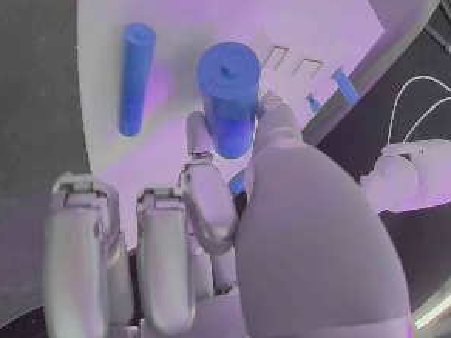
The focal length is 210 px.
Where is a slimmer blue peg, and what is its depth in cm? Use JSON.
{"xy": [136, 76], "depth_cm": 7.8}
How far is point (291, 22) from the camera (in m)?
0.140
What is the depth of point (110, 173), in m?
0.136
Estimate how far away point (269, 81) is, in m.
0.161
